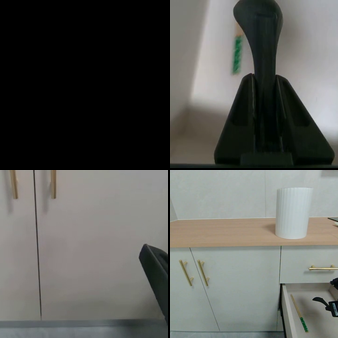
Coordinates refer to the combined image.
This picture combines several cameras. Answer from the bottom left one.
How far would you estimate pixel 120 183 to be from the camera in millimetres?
504

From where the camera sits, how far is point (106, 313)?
788 mm

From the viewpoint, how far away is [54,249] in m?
0.582

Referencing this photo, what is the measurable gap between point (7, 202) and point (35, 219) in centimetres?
7.9

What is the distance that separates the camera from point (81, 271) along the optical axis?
25.44 inches

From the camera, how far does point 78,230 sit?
0.558 meters

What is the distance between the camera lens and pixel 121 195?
0.521 m

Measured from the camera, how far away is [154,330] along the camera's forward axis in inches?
35.84

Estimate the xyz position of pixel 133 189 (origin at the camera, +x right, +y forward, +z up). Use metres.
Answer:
(0.107, 0.517, 0.144)

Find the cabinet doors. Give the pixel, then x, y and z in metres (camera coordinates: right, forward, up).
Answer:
(99,227), at (0.035, 0.562, 0.066)

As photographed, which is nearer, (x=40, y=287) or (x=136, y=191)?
(x=136, y=191)

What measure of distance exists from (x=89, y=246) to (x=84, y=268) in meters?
0.078

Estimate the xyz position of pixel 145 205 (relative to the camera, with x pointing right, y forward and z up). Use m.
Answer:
(0.139, 0.547, 0.113)

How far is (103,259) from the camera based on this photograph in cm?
62.9

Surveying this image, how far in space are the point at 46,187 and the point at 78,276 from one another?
0.286 m

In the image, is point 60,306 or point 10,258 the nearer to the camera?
point 10,258

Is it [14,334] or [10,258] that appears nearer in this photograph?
[10,258]

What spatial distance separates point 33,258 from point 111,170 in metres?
0.290
